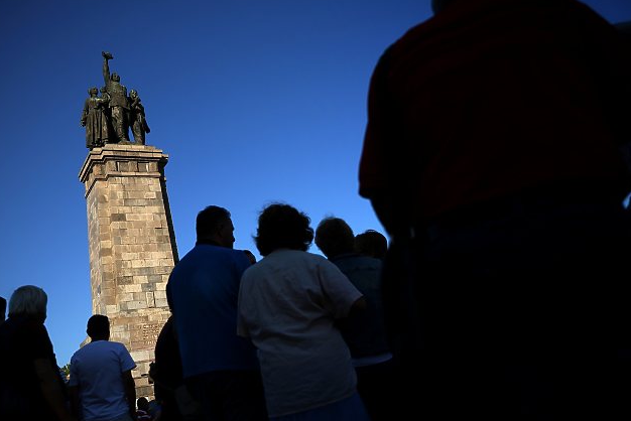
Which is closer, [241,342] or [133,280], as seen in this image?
[241,342]

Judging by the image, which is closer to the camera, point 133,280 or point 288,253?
point 288,253

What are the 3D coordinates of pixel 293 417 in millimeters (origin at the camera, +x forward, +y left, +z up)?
(2469, 104, -981)

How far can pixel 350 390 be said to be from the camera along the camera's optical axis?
2.56 metres

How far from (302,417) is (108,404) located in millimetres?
2761

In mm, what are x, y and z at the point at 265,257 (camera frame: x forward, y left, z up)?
(2883, 278, -262)

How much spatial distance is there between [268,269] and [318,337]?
17.7 inches

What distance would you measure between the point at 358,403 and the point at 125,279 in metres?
9.30

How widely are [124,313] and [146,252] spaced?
1.41 metres

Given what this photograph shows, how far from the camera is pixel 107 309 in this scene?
10.6m

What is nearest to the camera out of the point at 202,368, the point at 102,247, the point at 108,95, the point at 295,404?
the point at 295,404

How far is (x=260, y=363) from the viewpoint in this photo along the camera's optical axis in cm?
262

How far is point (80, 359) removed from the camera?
14.8 ft

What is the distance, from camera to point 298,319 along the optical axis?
101 inches

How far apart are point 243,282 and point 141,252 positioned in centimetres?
909

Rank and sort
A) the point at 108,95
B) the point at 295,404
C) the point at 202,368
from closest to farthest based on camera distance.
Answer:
the point at 295,404 < the point at 202,368 < the point at 108,95

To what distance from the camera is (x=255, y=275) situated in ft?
9.09

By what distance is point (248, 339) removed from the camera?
3.11 meters

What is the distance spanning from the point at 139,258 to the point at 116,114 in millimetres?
3877

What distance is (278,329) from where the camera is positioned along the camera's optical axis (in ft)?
8.40

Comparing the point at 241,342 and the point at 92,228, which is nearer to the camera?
the point at 241,342

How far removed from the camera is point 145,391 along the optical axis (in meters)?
10.3

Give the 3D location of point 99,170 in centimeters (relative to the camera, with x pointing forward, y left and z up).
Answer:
(1164, 487, 89)
